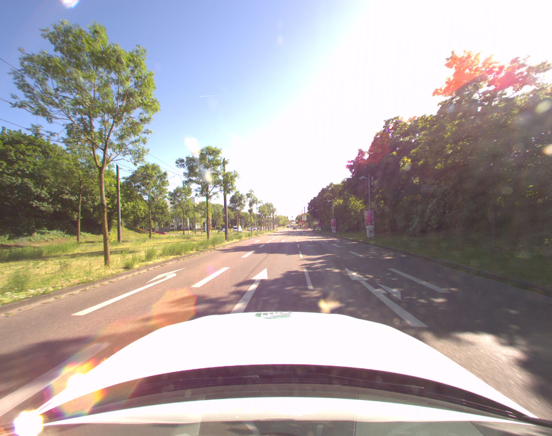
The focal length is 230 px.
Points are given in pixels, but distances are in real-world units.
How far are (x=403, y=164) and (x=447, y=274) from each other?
31.3 ft

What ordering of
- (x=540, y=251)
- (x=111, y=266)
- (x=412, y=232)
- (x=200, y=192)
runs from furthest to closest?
(x=412, y=232), (x=200, y=192), (x=540, y=251), (x=111, y=266)

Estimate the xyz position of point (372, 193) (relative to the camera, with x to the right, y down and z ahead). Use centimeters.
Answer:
(1038, -258, 2512)

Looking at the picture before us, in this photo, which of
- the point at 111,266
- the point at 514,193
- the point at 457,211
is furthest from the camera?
the point at 457,211

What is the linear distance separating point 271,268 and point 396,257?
623 cm

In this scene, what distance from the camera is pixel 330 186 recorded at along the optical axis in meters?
54.7

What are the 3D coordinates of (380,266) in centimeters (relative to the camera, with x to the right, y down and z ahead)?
(389, 178, 861)

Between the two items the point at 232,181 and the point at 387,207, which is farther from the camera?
the point at 387,207

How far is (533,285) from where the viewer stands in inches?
211

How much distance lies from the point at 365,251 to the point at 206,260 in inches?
355

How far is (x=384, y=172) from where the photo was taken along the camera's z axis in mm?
22186

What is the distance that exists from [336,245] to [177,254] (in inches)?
470

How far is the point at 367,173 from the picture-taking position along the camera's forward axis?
76.7 ft

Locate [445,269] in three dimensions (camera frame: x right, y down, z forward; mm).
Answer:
(5699, 1720, 7849)

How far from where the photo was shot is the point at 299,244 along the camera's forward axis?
19457 millimetres

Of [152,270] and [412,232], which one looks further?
[412,232]

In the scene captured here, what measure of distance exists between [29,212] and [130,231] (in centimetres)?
2071

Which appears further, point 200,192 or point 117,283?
point 200,192

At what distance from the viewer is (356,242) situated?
2076cm

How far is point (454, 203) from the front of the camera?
16.7 meters

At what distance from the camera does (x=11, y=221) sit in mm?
26667

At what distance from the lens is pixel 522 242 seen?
10097 millimetres

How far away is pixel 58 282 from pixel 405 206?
28.4 m
